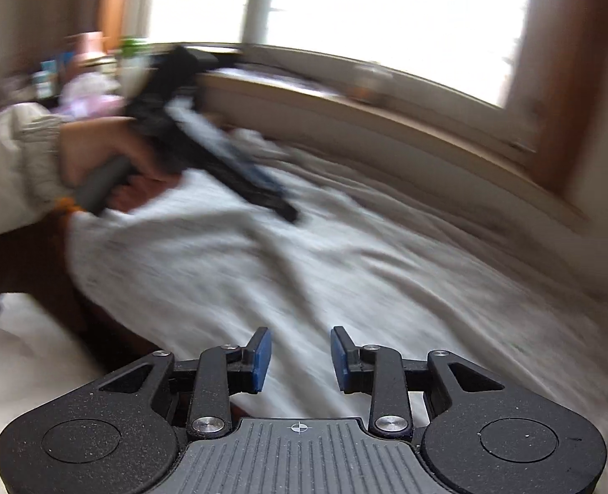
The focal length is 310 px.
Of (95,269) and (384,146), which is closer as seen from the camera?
(95,269)

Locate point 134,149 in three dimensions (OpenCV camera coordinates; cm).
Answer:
(-14.5, -8.5, 23.2)

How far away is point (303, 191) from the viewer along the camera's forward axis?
0.426m

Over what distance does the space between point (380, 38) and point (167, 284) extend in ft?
2.048

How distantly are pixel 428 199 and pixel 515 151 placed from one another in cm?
21.2

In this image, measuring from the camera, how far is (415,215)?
0.411 meters

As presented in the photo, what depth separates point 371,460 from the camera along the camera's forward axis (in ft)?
0.150

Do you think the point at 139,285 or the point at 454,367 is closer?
the point at 454,367

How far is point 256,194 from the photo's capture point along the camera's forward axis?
0.255 metres

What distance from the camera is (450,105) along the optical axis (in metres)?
0.507

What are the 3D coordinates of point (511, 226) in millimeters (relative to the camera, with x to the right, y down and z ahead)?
(333, -36, 427)

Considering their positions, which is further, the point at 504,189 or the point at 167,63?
the point at 504,189

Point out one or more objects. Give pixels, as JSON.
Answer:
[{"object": "cream ribbed sleeve", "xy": [10, 156]}]

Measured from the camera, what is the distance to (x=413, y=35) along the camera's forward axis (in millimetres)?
504

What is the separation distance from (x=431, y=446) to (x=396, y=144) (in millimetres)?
538

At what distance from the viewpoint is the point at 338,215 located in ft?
1.284

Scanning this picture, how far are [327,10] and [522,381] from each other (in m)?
0.765

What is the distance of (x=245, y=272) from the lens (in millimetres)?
281
